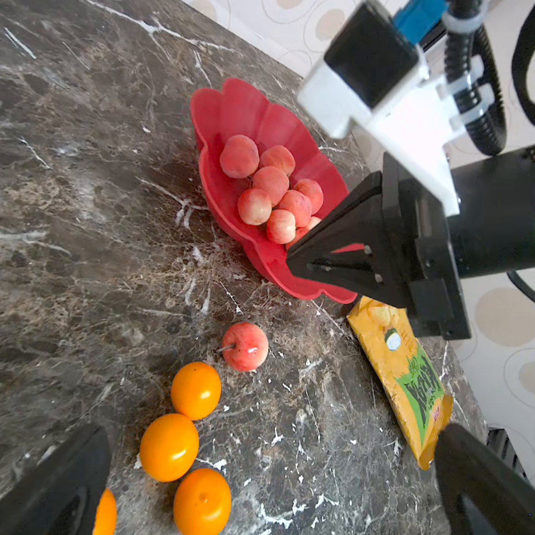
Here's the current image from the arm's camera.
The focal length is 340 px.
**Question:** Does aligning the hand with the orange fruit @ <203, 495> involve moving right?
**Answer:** no

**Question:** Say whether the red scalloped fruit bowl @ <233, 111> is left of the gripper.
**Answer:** yes

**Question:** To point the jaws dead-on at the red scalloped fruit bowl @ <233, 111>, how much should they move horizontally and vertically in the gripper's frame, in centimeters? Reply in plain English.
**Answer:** To line the gripper up with the red scalloped fruit bowl @ <233, 111> in its own frame, it should move 4.1 centimeters left and 5.2 centimeters up.

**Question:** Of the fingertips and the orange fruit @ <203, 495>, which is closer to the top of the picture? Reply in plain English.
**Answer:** The fingertips are closer to the top edge than the orange fruit @ <203, 495>.

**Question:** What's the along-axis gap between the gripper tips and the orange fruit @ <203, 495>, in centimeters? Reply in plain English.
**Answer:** Counting only the direction the gripper points, the orange fruit @ <203, 495> is ahead of the jaw tips by 4.8 centimeters.

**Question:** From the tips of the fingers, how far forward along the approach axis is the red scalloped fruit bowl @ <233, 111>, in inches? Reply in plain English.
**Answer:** The along-axis distance from the fingertips to the red scalloped fruit bowl @ <233, 111> works out to 13.1 inches.

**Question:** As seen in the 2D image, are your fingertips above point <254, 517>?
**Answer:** Yes.

